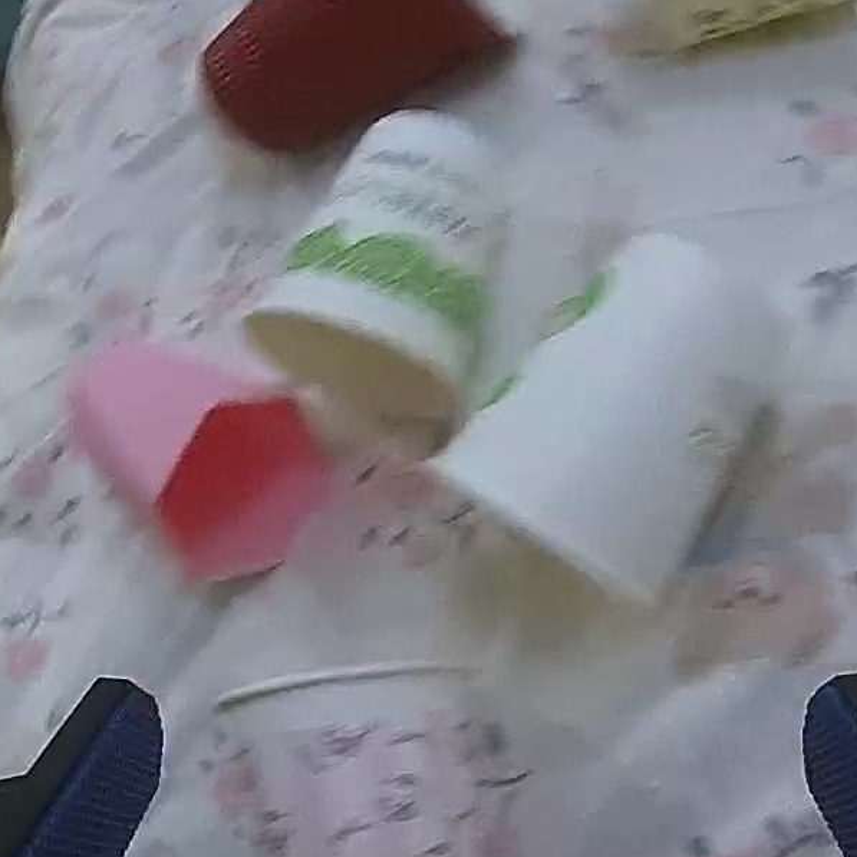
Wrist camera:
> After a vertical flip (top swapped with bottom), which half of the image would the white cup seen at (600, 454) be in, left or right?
Right.
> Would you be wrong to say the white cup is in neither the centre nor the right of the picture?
Yes.
